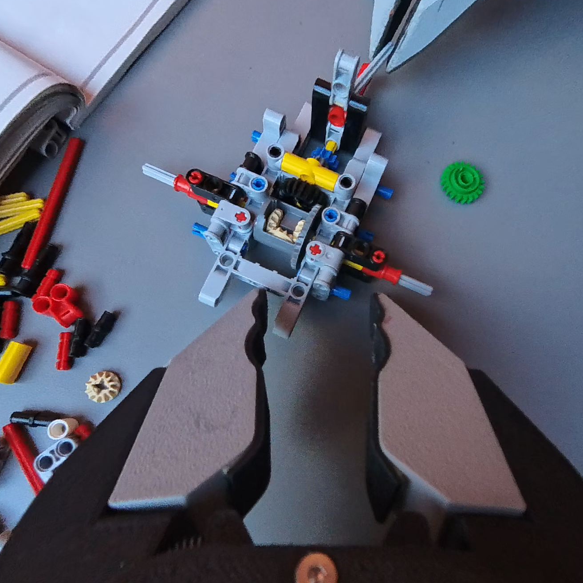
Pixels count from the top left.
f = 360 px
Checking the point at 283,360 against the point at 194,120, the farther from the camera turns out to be the point at 194,120.
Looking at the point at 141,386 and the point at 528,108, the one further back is the point at 528,108.
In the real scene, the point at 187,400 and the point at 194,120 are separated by 0.152 metres, point to point.
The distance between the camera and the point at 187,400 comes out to 0.083 metres.
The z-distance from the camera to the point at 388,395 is 0.081 metres.
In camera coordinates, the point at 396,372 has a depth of 0.088 metres.
